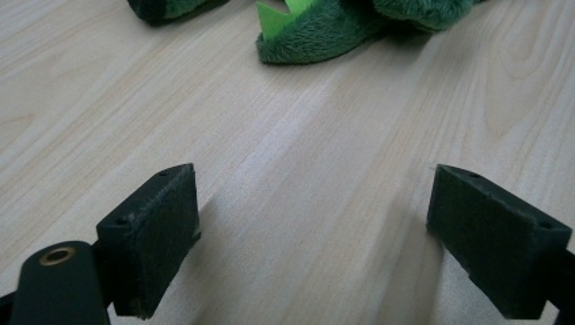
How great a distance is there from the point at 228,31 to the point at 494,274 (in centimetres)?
14.7

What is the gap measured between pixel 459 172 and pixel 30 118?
0.163 metres

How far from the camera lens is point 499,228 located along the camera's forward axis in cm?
6.5

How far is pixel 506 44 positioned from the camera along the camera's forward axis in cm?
14.7

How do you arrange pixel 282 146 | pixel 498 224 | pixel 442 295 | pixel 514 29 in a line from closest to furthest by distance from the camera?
1. pixel 498 224
2. pixel 442 295
3. pixel 282 146
4. pixel 514 29

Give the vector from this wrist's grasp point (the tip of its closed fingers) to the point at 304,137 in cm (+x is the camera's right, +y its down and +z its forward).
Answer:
(-0.3, -1.8, 0.7)

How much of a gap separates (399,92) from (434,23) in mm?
31

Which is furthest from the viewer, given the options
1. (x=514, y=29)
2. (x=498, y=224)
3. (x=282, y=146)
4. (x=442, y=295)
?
(x=514, y=29)

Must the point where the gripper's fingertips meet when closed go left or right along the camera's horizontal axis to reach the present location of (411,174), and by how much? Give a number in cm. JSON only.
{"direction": "right", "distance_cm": 3.8}

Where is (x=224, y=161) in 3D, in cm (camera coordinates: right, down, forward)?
(-2.5, 0.0, 11.5)

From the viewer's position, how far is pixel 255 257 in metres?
0.098

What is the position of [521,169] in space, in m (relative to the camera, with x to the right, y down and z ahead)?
(0.091, 0.003, 0.114)

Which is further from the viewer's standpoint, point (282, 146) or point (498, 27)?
point (498, 27)

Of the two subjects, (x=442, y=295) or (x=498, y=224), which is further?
(x=442, y=295)

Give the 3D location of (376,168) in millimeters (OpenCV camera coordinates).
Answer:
(34, 2, 114)

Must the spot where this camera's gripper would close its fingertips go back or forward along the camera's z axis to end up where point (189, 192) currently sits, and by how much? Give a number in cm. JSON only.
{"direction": "back", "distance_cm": 2.9}

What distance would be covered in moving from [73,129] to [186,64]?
5.5 centimetres

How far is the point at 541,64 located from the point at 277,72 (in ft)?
0.416

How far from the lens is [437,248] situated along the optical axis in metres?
0.100

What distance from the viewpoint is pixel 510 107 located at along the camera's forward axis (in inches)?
5.03

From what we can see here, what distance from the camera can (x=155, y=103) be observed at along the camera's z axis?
0.128 m

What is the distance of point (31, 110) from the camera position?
126 millimetres

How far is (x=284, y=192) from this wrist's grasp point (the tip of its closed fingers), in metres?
0.012

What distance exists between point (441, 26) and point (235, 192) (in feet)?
0.368

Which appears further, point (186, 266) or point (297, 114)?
point (297, 114)

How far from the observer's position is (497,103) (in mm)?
129

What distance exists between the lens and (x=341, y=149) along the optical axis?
11.8cm
